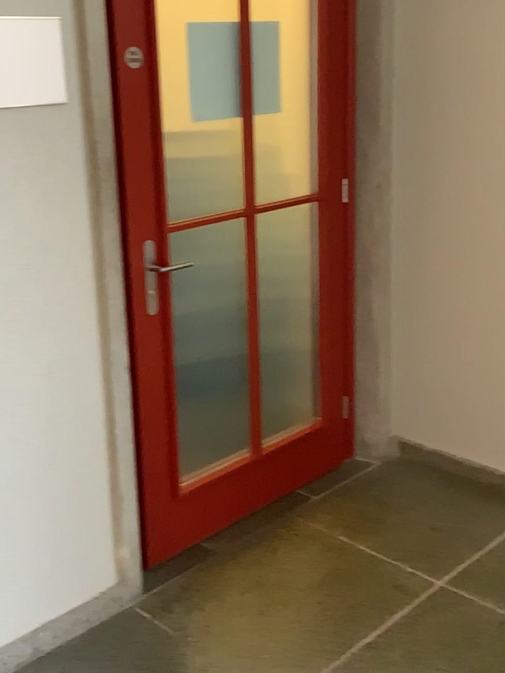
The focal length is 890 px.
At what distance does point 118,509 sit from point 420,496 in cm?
122

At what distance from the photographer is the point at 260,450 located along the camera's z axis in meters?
3.26

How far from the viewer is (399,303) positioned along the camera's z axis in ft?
11.5

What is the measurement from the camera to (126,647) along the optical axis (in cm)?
255

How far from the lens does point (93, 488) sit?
8.58 feet

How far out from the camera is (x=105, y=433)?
2594 millimetres

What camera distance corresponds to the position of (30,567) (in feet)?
8.21

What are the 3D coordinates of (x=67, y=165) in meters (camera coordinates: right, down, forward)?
(-0.49, -0.45, 2.33)

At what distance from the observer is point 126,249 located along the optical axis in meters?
2.59

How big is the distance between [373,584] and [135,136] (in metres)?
1.54

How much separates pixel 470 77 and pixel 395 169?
45cm

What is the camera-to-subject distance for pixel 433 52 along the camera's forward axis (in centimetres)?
315

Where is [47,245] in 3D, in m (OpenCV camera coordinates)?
(-0.54, -0.24, 2.33)

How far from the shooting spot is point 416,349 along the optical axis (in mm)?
3527

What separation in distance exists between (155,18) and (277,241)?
38.1 inches

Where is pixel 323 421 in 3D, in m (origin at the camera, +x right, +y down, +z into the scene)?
(0.28, 0.33, 3.51)

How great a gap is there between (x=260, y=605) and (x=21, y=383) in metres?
0.99
